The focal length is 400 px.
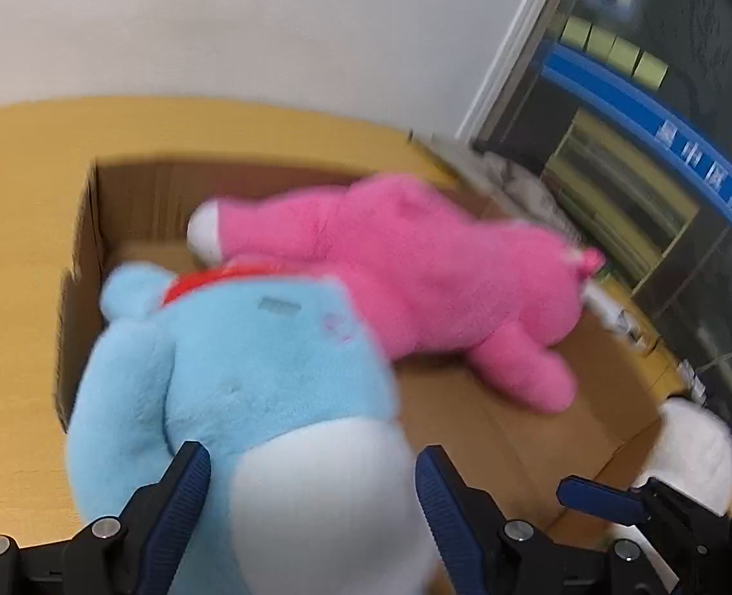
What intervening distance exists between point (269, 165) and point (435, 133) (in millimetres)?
766

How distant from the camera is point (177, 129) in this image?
52.1cm

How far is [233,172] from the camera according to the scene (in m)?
0.296

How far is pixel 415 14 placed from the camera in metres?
0.725

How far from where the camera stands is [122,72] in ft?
1.778

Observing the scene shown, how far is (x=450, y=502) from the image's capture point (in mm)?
86

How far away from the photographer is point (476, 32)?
81.5 cm

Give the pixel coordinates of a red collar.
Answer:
[196,282]

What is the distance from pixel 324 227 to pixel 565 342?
0.292 metres

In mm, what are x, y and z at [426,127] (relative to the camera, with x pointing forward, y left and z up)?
(989, -171, 452)

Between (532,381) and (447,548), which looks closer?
(447,548)

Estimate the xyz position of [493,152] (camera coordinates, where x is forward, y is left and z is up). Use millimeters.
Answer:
(910, -322, 362)

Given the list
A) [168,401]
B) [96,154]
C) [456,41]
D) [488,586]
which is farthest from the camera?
[456,41]

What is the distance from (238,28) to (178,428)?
0.754 metres

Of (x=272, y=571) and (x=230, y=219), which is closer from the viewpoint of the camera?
(x=272, y=571)

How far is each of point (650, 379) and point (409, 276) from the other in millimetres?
589

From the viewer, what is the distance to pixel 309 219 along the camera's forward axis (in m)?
0.275

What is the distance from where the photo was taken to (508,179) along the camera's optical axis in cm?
73.6
